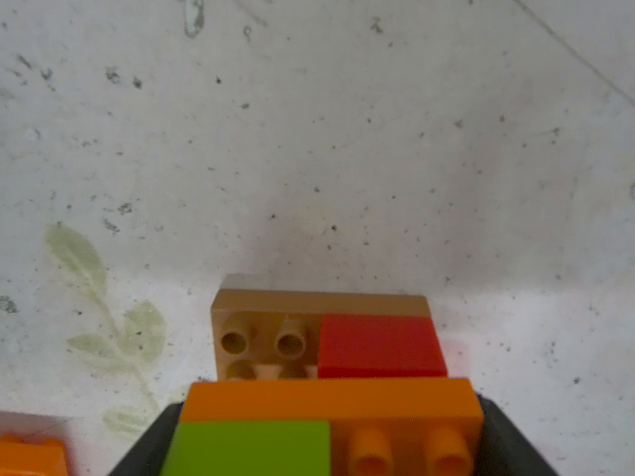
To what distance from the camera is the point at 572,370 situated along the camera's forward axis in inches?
5.23

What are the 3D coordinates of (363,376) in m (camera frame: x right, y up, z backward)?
(0.011, -0.031, -0.102)

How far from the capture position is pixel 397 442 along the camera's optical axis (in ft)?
0.291

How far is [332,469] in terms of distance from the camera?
90mm

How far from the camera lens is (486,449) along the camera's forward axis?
0.084 metres

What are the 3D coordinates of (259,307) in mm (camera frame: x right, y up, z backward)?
(-17, -18, -120)

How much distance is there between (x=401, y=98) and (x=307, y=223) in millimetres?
41

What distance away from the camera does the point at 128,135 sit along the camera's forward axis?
0.107 m

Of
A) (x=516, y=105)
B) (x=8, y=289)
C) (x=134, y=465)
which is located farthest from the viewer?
(x=8, y=289)

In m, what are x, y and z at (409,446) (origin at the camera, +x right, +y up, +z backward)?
(0.020, -0.041, -0.089)

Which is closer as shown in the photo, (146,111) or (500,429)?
(500,429)

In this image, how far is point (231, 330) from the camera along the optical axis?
0.382 ft

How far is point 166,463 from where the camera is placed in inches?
3.15

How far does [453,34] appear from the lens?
0.302 feet

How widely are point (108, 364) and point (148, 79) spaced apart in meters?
0.092

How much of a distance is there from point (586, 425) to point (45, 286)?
0.603ft

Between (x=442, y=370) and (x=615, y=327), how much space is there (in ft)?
0.217

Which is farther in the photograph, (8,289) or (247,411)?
(8,289)

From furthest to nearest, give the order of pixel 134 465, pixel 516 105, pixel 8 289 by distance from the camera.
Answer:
1. pixel 8 289
2. pixel 516 105
3. pixel 134 465

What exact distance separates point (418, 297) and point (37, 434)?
14.7 centimetres

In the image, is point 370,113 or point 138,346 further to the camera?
point 138,346

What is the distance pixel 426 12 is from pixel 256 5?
41 mm

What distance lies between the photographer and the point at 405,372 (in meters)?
0.101
